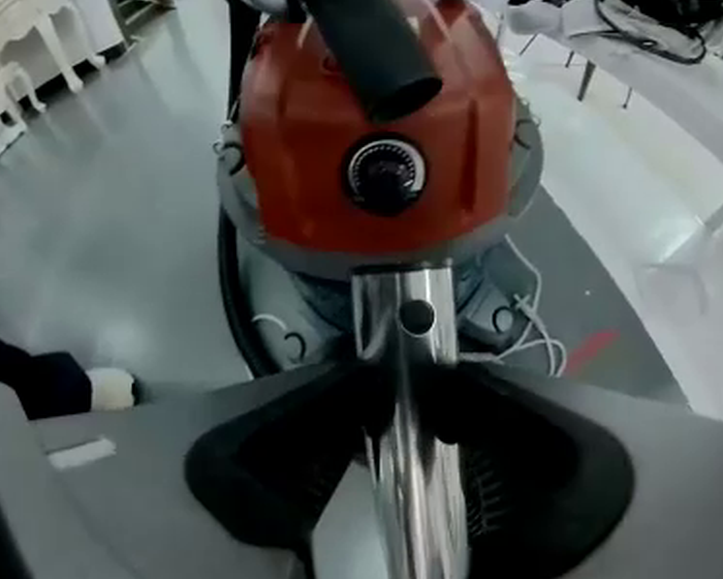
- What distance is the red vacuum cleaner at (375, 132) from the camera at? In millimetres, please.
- I'd say 129 millimetres.
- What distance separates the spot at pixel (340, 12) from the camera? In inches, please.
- Roughly 2.7 inches.
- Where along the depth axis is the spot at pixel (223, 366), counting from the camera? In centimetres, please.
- I'd estimate 52.0 centimetres.
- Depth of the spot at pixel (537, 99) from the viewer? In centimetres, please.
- 93.7 centimetres, roughly.
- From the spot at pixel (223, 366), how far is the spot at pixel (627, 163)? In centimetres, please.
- Straight line: 133.9 centimetres.
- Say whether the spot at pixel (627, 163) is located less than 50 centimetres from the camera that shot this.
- no
